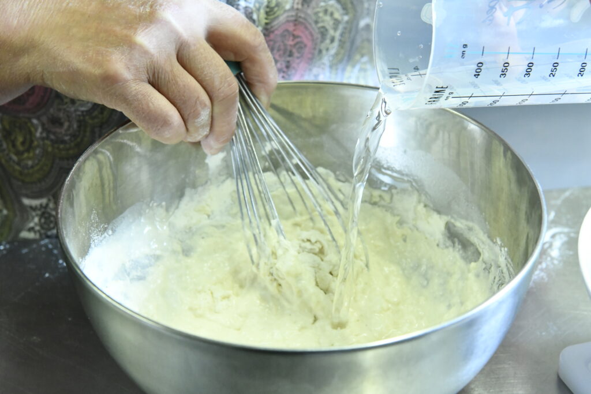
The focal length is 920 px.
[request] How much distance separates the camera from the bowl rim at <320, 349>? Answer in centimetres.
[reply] 47.7cm or so.
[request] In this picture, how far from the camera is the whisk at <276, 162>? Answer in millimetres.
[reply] The camera is 726mm from the whisk at <276, 162>.
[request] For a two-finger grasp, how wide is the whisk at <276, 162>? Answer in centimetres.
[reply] The whisk at <276, 162>: about 5.7cm.
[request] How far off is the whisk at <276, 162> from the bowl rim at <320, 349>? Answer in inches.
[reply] ~10.7in
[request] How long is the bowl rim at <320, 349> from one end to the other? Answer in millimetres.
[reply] Estimated 256mm.
